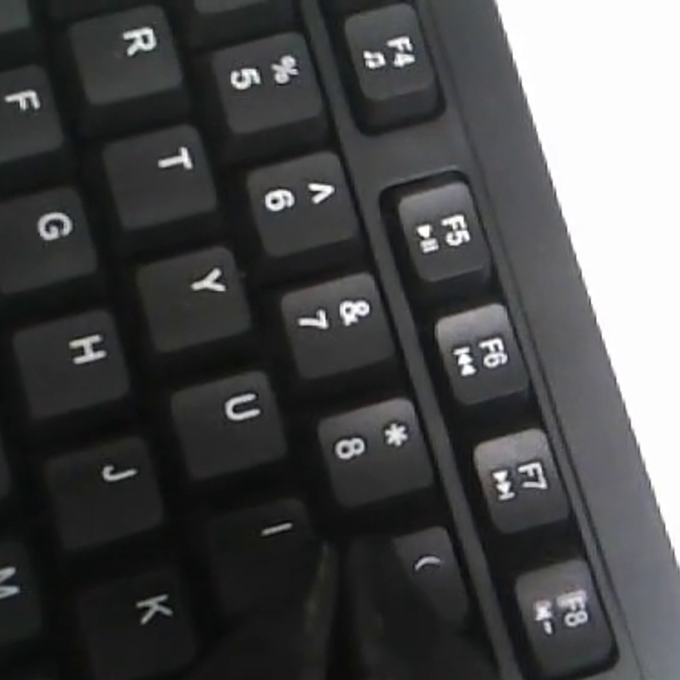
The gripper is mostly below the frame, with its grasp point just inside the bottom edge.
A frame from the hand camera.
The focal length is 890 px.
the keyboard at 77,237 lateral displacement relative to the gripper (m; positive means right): -0.038
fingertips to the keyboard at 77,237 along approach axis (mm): 29
